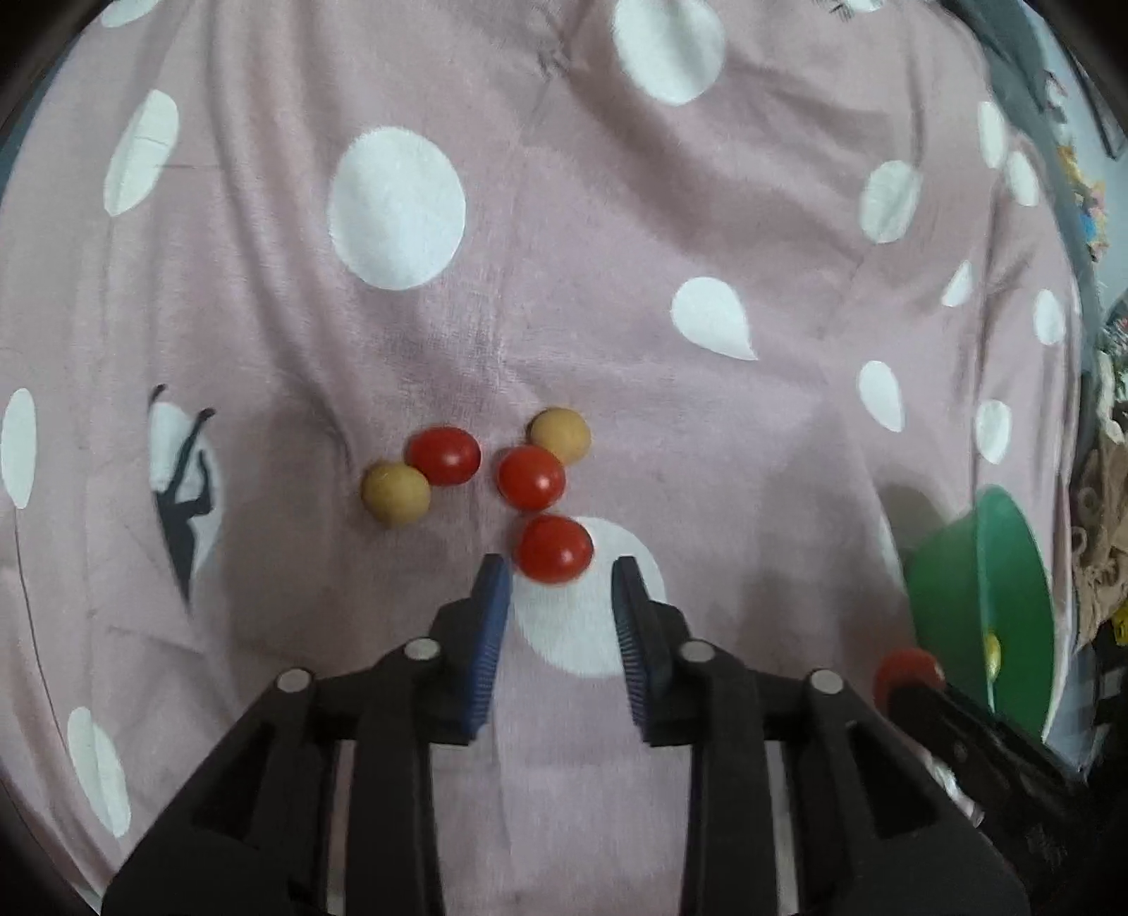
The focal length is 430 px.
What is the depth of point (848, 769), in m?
0.043
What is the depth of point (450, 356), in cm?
17.5
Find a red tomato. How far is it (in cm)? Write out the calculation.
Pixel: (444, 453)
Edge pixels: (406, 456), (481, 456)
Size in pixels = 481 - 406 = 75 px
Real size ~ 3.2 cm
Depth = focal length * real size / size in pixels = 430 * 3.2 / 75 = 18.3 cm
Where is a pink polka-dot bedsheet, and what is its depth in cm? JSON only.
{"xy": [291, 237], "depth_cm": 12.8}
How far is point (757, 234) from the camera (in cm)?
22.1
